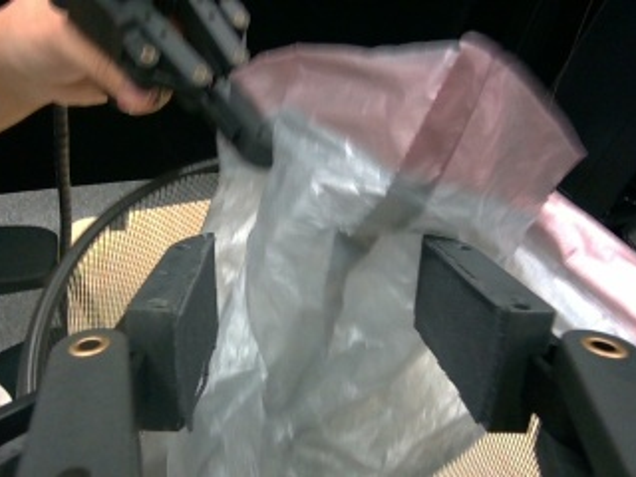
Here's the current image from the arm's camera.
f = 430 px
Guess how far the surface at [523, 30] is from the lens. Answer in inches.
That's 58.2 in.
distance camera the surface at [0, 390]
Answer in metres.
0.419 m from the camera.
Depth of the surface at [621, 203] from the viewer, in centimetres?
168.5 cm from the camera.
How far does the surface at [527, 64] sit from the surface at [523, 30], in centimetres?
12.0 cm or so.
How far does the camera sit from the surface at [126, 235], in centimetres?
It's about 56.1 cm away.
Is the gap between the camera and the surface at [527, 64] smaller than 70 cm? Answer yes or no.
No
